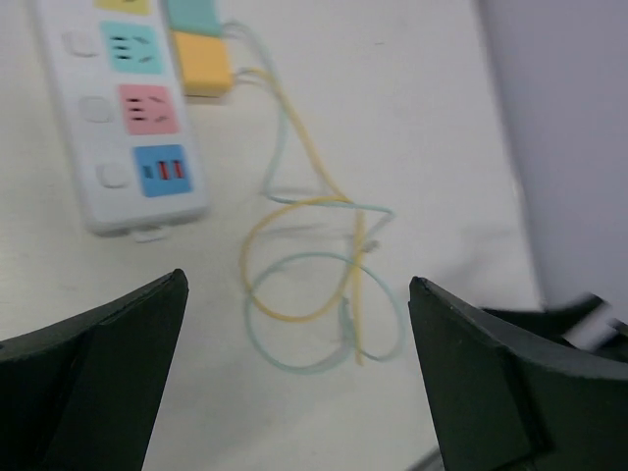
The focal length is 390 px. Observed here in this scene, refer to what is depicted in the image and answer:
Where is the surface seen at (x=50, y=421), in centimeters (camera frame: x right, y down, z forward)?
(-5.1, 3.6, 7.4)

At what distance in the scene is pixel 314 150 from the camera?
0.388 metres

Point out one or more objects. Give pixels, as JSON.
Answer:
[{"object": "yellow cable", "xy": [359, 294]}, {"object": "teal cable", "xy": [281, 132]}]

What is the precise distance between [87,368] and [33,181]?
0.208m

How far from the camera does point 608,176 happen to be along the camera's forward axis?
0.621 m

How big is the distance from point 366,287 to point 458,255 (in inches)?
7.26

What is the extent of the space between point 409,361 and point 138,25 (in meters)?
0.398

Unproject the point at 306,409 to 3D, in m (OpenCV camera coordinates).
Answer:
(-0.005, 0.149, 0.333)

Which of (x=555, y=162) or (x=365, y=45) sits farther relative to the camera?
(x=555, y=162)

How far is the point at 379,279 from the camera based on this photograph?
415 mm

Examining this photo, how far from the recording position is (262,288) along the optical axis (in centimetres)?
32.6

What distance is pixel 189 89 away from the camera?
295 millimetres

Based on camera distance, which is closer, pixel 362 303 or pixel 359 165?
pixel 362 303

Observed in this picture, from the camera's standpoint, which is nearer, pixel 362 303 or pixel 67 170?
pixel 67 170

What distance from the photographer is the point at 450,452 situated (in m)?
0.104

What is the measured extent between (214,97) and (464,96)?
44.0 centimetres

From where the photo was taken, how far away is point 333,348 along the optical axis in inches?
14.24

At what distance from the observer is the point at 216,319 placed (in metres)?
0.297
